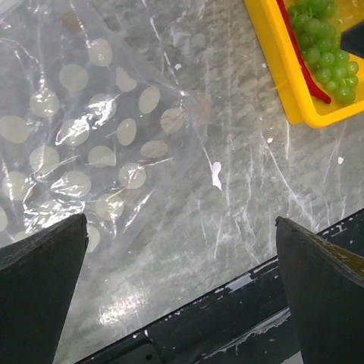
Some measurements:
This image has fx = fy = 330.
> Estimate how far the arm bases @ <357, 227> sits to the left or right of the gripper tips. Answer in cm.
right 22.4
